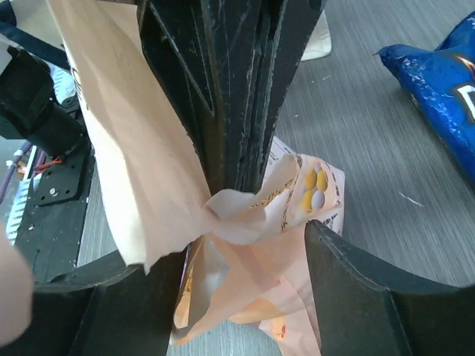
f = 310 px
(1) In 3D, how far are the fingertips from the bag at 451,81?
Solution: 248mm
